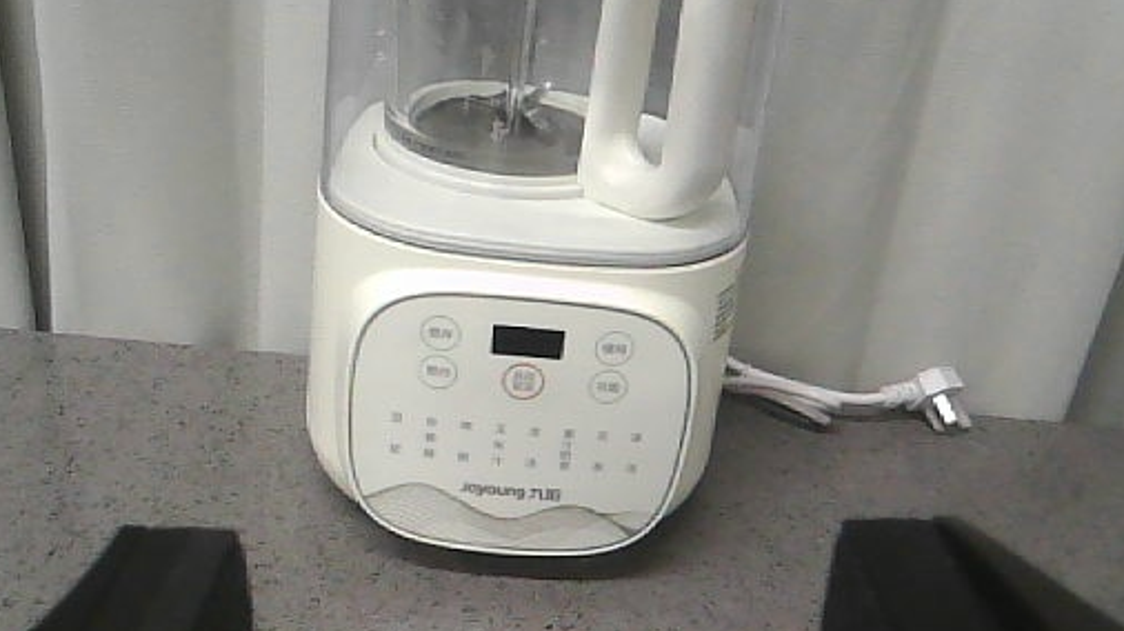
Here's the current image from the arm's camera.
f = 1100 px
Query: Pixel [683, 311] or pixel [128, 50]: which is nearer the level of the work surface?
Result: pixel [683, 311]
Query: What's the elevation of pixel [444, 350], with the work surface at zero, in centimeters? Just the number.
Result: 12.5
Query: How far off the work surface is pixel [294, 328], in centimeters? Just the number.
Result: 1.8
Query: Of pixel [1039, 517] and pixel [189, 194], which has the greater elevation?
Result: pixel [189, 194]
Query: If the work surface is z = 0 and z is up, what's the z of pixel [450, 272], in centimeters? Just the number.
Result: 15.9
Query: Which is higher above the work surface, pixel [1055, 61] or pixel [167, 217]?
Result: pixel [1055, 61]
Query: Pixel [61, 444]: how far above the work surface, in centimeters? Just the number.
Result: 0.0
